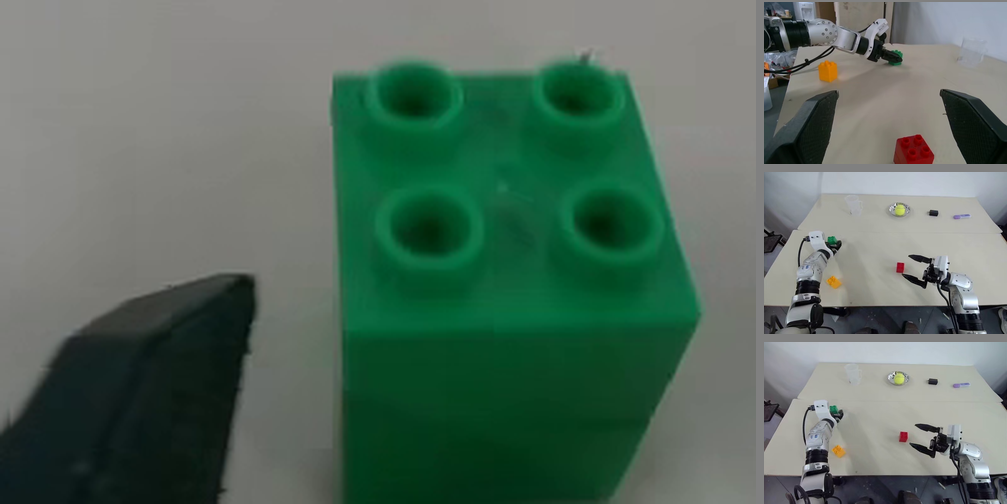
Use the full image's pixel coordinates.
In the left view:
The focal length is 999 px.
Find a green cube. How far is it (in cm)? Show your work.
Position in the image: (502, 272)
Endpoints: (338, 289), (690, 281)
Size in the image = sqrt((690 - 338)^2 + (289 - 281)^2) = 352 px
True size: about 3.3 cm
Depth = focal length * true size / size in the image = 999 * 3.3 / 352 = 9.4 cm
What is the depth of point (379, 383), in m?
0.09
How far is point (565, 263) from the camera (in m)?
0.09
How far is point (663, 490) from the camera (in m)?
0.12
